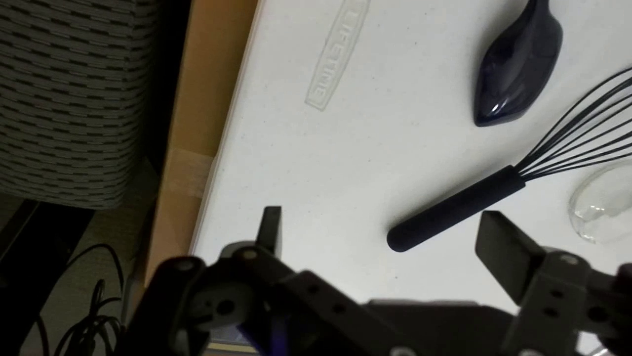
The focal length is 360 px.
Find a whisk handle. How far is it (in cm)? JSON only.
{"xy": [503, 183], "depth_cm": 31.2}
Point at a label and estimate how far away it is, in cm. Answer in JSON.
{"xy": [321, 85], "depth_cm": 25.2}
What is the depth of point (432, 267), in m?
0.392
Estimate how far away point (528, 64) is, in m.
0.245
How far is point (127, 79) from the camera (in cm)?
30.1
